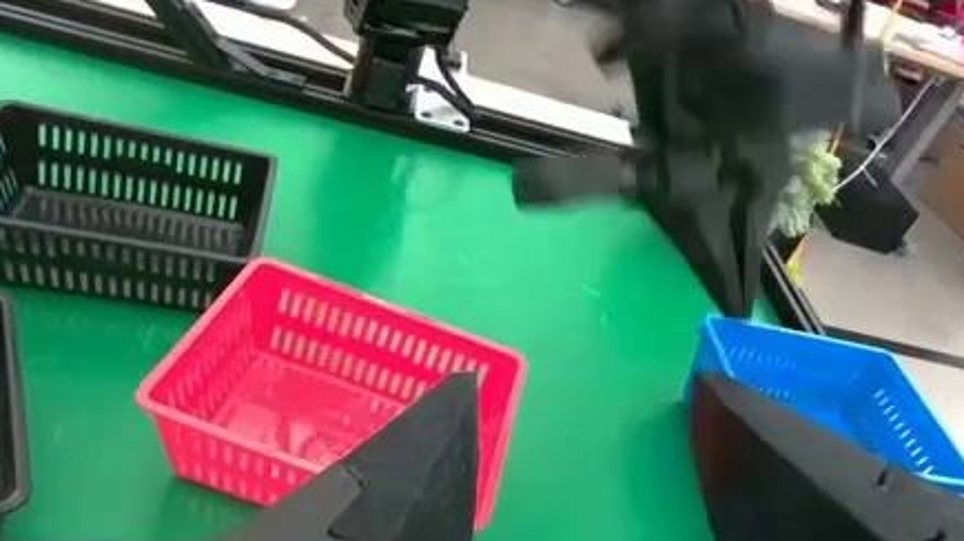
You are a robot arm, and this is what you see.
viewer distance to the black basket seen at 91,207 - 43.4 centimeters
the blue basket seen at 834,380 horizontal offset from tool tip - Right 21.1 centimeters
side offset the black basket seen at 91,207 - Left 26.6 centimeters
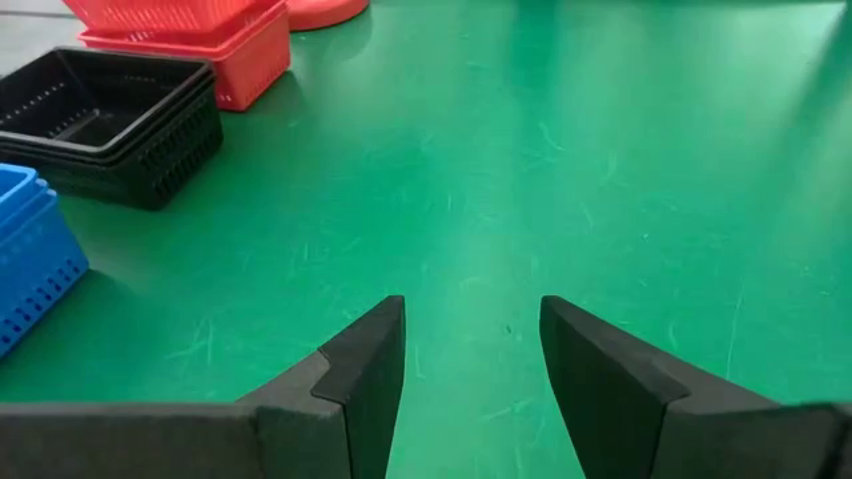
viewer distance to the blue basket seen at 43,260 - 24.7 centimeters
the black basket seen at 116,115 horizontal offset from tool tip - Left 29.1 centimeters
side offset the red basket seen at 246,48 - Left 16.8 centimeters
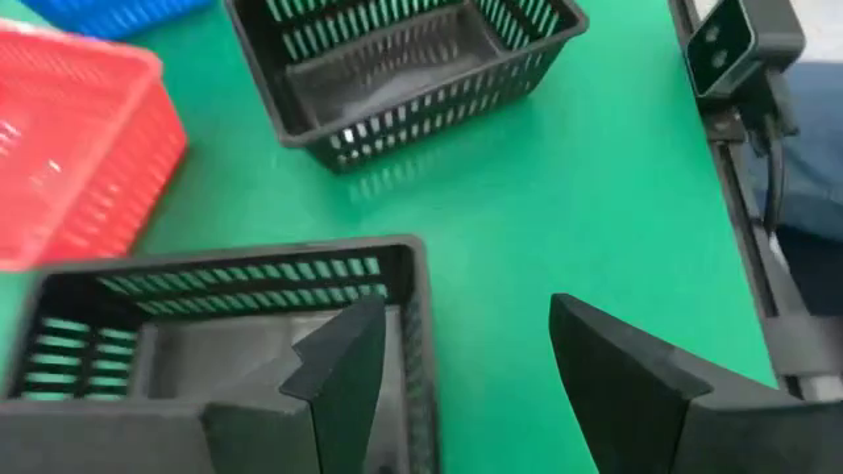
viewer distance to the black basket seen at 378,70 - 26.5 centimeters
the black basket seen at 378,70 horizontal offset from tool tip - Left 4.0 centimeters
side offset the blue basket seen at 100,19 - Left 21.4 centimeters
